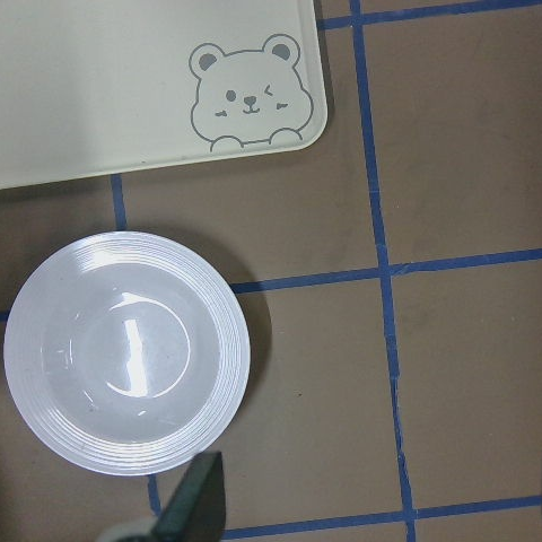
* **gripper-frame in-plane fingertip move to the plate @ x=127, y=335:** 216 millimetres to the left / 41 millimetres down.
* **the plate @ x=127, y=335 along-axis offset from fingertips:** 336 millimetres.
